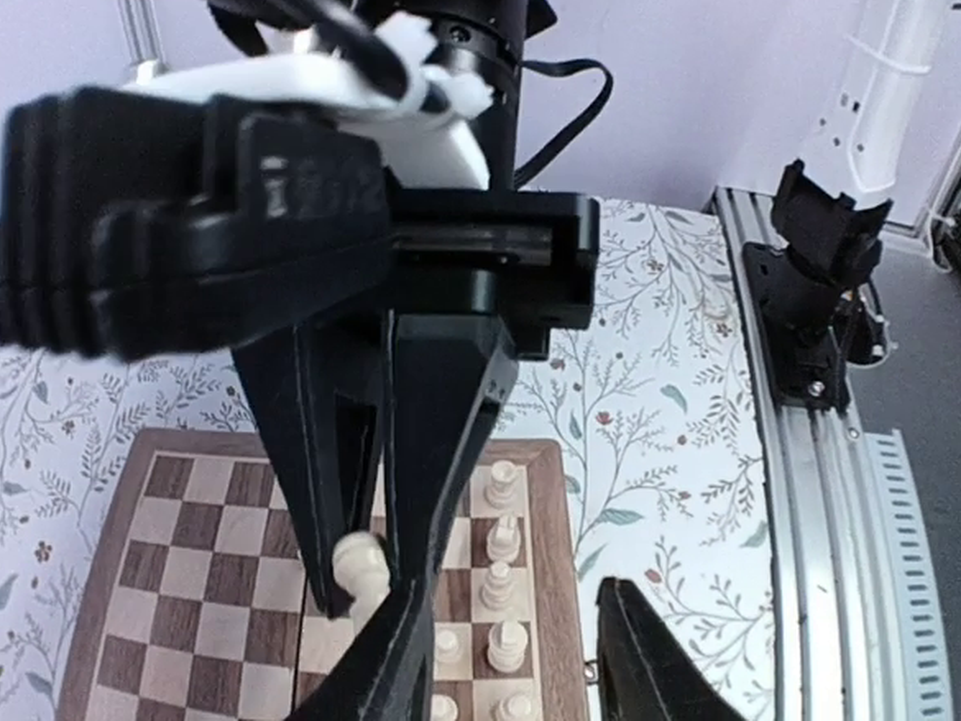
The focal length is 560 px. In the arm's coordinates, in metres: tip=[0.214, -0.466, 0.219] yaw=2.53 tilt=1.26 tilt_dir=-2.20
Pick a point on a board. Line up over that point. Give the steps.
Board: at (201, 626)
Spot straight below the gripper: (503, 712)
Error right in the image ≈ -0.162 m
Error up in the image ≈ 0.027 m
Image right, in the arm's axes = (cos(yaw), sin(yaw)) = (cos(2.53), sin(2.53)) = (-0.819, 0.574)
Image up, in the arm's axes = (-sin(yaw), cos(yaw)) = (-0.574, -0.819)
Move = error right * image right + error up * image up = -0.162 * (-0.819, 0.574) + 0.027 * (-0.574, -0.819) = (0.117, -0.115) m
Target = tip + move = (0.214, -0.466) + (0.117, -0.115) = (0.331, -0.581) m
Distance to move = sqrt(0.117^2 + (-0.115)^2) = 0.164 m
Lined up before moving (within 0.02 m)? 0.164 >= 0.02, so no
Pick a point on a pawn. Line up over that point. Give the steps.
Pawn: at (505, 536)
Spot straight below the gripper: (503, 712)
Error right in the image ≈ 0.000 m
Error up in the image ≈ 0.095 m
Image right, in the arm's axes = (cos(yaw), sin(yaw)) = (cos(2.53), sin(2.53)) = (-0.819, 0.574)
Image up, in the arm's axes = (-sin(yaw), cos(yaw)) = (-0.574, -0.819)
Move = error right * image right + error up * image up = 0.000 * (-0.819, 0.574) + 0.095 * (-0.574, -0.819) = (-0.055, -0.078) m
Target = tip + move = (0.214, -0.466) + (-0.055, -0.078) = (0.159, -0.544) m
Distance to move = sqrt((-0.055)^2 + (-0.078)^2) = 0.095 m
Lined up before moving (within 0.02 m)? 0.095 >= 0.02, so no
